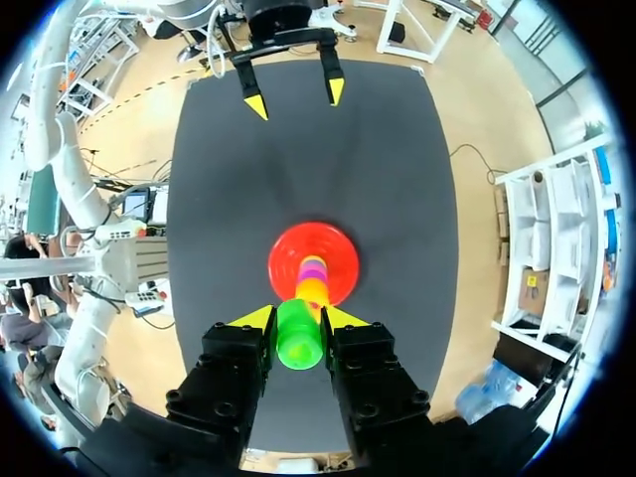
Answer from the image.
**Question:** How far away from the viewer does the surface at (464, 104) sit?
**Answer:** Roughly 42.1 in

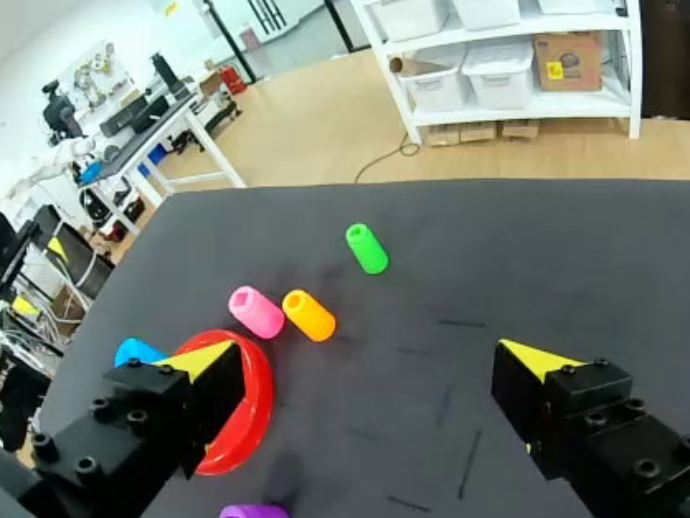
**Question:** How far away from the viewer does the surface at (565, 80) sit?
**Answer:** Roughly 44.9 in

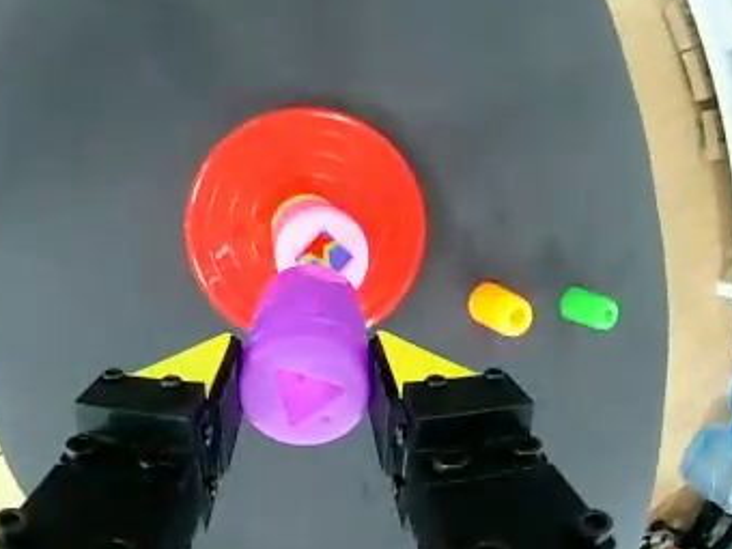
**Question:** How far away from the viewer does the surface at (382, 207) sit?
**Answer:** Roughly 12.2 in

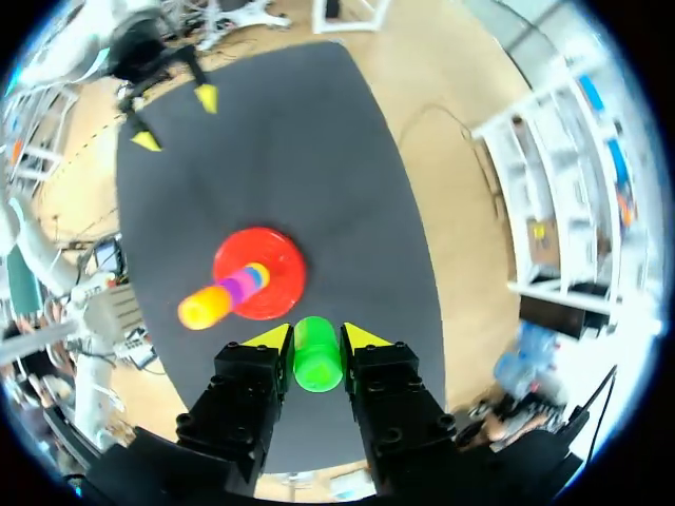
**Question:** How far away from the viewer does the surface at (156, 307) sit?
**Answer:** Roughly 15.5 in

